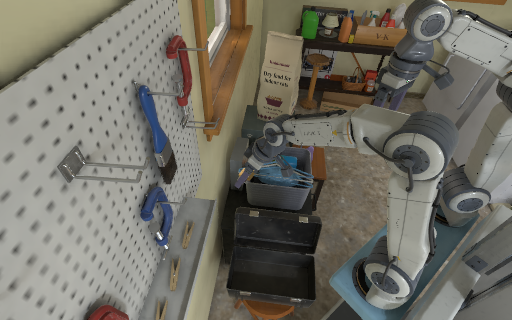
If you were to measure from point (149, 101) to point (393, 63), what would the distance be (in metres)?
0.480

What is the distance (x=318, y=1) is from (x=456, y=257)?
3.013 metres

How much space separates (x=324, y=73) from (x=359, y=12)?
742mm

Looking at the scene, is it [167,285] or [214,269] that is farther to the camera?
[214,269]

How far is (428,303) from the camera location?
595 millimetres

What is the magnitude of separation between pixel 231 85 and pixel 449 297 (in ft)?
3.450

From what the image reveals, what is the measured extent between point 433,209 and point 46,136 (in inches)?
22.23

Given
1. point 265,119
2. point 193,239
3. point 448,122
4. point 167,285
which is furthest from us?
point 265,119

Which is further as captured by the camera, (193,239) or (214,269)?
(214,269)

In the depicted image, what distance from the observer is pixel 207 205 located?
774mm

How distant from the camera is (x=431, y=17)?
0.471 m

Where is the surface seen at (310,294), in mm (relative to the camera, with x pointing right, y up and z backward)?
(257, -633, -1279)

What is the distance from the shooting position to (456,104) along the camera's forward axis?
2727 millimetres

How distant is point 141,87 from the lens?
0.444 m

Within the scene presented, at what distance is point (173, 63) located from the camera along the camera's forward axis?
606mm

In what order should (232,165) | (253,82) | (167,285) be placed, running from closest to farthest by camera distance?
(167,285)
(232,165)
(253,82)

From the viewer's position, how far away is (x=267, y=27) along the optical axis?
3228 millimetres

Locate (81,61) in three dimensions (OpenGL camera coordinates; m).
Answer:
(-0.208, 0.117, -0.323)

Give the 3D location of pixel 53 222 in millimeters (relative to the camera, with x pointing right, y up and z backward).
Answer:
(-229, -71, -308)

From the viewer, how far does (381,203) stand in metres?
2.287

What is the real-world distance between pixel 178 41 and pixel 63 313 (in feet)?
1.637

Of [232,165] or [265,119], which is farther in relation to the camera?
[265,119]

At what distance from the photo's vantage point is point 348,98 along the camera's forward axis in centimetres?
330.2
